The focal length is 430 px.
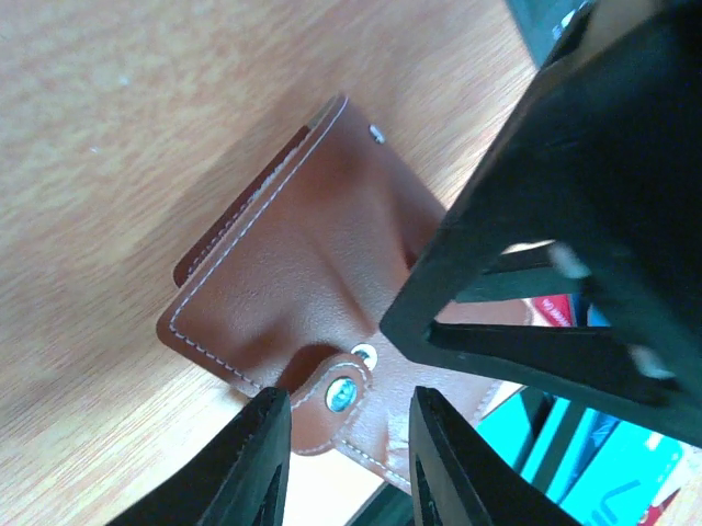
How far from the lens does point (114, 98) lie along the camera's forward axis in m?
0.104

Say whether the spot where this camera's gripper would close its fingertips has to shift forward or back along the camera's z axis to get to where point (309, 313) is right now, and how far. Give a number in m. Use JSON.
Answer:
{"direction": "forward", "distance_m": 0.019}

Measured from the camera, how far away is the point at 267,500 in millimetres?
81

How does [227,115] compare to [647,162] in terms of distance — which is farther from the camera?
[227,115]

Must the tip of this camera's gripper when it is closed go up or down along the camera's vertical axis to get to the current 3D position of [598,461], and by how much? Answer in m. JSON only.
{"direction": "down", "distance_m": 0.056}

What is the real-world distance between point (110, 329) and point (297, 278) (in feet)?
0.161

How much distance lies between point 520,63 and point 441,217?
0.072 metres

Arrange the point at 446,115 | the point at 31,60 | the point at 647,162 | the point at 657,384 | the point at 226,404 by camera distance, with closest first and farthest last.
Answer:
the point at 647,162 → the point at 657,384 → the point at 31,60 → the point at 226,404 → the point at 446,115

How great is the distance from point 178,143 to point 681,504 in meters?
0.305

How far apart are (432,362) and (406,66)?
0.305 feet

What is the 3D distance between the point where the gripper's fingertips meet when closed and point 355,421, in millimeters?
30

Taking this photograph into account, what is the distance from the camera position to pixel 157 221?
111 millimetres

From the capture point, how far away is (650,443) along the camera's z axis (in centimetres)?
20.1

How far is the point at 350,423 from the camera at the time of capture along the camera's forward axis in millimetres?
120

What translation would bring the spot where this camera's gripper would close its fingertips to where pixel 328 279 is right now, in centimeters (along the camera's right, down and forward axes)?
(-0.6, -2.8, 2.2)

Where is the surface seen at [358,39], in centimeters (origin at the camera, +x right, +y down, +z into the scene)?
(0.3, -6.7, 13.0)

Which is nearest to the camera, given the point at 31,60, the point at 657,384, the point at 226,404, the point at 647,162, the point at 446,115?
the point at 647,162

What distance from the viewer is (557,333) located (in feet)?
0.296

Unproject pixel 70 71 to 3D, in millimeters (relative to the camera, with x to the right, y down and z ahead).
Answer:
(-65, -44, 100)

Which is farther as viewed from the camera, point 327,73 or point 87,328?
point 327,73

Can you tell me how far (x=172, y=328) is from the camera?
10.1 centimetres

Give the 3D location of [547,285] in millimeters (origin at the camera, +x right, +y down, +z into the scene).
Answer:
(52, 7, 111)

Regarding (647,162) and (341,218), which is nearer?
(647,162)

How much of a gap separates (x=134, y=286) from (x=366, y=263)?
0.203 ft

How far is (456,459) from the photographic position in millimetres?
64

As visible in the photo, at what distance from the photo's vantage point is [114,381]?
110 millimetres

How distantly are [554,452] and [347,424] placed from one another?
11.1 cm
